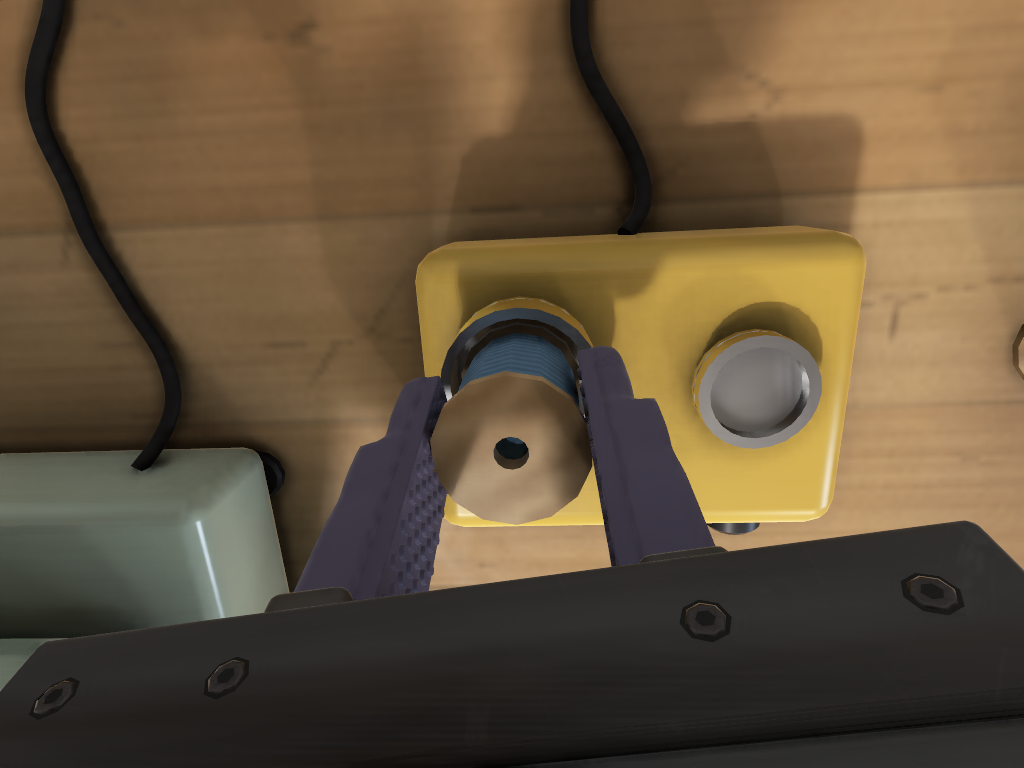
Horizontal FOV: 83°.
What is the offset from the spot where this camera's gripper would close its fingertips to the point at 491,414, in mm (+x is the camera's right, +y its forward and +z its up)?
(-5, -29, -4)

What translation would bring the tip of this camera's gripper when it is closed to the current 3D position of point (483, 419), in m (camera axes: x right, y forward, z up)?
(-0.007, -0.029, -0.005)

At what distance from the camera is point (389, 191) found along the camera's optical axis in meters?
0.216

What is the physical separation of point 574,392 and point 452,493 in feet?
0.129

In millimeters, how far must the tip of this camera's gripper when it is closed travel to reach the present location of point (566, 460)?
32

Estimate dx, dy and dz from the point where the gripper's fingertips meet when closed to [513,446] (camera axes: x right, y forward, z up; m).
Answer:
(0.000, -0.022, -0.011)

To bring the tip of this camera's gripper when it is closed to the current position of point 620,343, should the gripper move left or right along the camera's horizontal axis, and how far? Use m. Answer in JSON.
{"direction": "right", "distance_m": 0.033}

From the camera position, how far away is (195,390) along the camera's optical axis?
0.246 m

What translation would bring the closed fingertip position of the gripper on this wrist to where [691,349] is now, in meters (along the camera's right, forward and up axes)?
(0.055, 0.026, 0.014)

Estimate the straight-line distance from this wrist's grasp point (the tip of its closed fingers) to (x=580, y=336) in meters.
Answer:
0.026

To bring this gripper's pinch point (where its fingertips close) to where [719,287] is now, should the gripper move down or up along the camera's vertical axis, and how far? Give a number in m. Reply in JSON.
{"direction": "up", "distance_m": 0.032}

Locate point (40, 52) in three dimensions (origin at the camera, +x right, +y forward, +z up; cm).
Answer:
(-16.6, 20.2, 11.7)

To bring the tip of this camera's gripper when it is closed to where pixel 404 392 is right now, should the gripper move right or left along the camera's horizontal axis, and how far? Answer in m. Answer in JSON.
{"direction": "left", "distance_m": 0.028}

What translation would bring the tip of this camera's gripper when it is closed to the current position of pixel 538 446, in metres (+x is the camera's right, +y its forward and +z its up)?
(0.005, -0.028, -0.011)

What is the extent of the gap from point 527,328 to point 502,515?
5.9 centimetres

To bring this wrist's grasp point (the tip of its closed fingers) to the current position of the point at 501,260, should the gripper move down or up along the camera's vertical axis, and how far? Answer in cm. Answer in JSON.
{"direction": "up", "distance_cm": 4.1}

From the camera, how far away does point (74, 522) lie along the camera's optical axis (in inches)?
7.87

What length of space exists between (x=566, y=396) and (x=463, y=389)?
2.2 cm

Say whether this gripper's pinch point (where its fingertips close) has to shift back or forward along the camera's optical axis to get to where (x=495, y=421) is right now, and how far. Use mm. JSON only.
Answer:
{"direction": "back", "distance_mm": 29}

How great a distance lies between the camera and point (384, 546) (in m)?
0.095
